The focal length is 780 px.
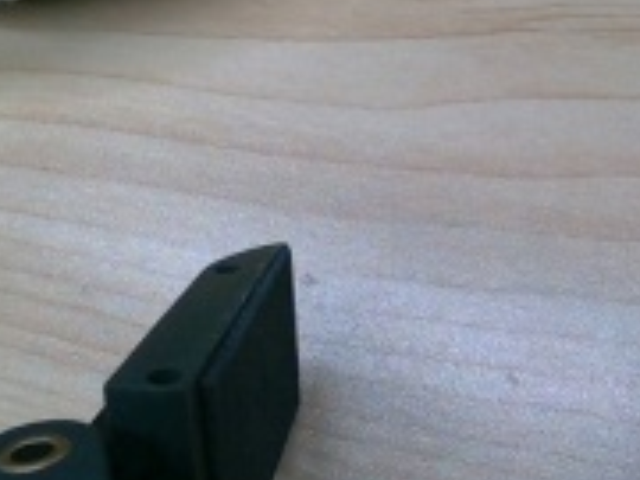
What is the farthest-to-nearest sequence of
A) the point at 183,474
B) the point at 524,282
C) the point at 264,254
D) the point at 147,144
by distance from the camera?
the point at 147,144, the point at 524,282, the point at 264,254, the point at 183,474

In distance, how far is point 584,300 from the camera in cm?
11.1

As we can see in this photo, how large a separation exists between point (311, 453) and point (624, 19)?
0.097m

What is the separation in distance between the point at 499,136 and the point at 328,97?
0.100 ft

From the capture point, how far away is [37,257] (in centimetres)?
12.7

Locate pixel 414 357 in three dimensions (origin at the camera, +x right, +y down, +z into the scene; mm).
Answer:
(14, 17, 111)

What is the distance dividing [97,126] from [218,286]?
0.217 ft

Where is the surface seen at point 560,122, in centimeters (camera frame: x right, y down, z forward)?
(4.1, -2.0, 12.8)

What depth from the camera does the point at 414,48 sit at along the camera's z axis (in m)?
0.141

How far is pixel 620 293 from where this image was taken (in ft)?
0.364

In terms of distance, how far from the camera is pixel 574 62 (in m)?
0.135

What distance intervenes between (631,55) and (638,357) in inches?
2.32

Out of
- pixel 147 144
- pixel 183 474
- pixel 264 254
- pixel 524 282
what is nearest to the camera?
pixel 183 474

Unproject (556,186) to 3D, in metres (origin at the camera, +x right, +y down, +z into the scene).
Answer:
(0.039, -0.009, 0.122)

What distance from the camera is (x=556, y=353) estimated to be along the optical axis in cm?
10.8

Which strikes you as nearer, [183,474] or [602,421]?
[183,474]

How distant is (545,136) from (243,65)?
55 mm

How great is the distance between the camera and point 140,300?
0.121m

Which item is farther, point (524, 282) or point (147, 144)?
point (147, 144)

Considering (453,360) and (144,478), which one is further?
(453,360)

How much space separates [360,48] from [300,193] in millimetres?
33

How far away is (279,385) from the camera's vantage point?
0.285 feet

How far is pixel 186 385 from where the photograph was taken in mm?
65
